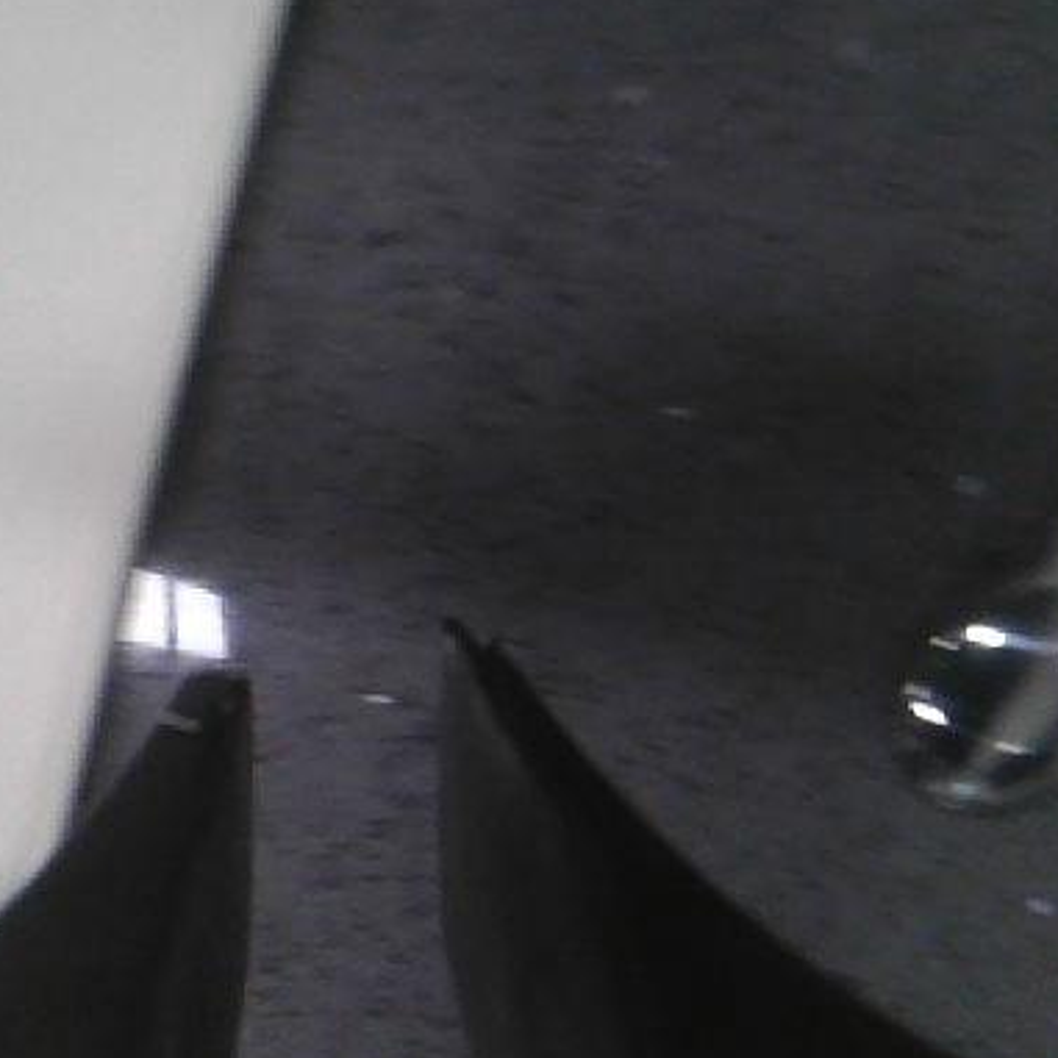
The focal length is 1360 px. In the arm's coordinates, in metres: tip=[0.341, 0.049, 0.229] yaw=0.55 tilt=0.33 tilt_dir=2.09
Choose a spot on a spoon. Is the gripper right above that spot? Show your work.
Spoon: at (1023, 684)
Where the gripper would land: (350, 565)
Offset right in the picture ≈ 0.115 m
Offset up in the picture ≈ -0.025 m
Picture right, in the arm's axes = (cos(yaw), sin(yaw)) = (cos(0.55), sin(0.55)) = (0.853, 0.523)
Picture up, in the arm's axes = (-sin(yaw), cos(yaw)) = (-0.523, 0.853)
Move = offset right × picture right + offset up × picture up = 0.115 × (0.853, 0.523) + (-0.025) × (-0.523, 0.853) = (0.111, 0.039) m
Goal = tip + move = (0.341, 0.049) + (0.111, 0.039) = (0.452, 0.088) m
Length of the move = √(0.111² + 0.039²) = 0.118 m
Lined up (within 0.02 m)? 0.118 ≥ 0.02, so no
